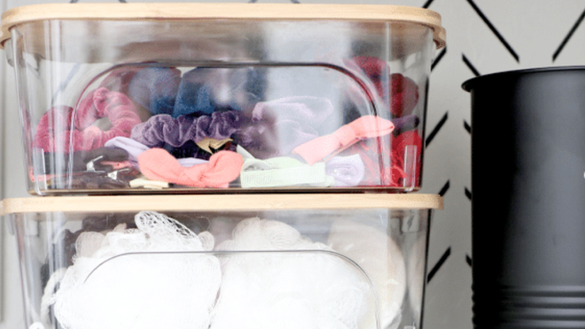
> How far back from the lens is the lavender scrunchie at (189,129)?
25.4 inches
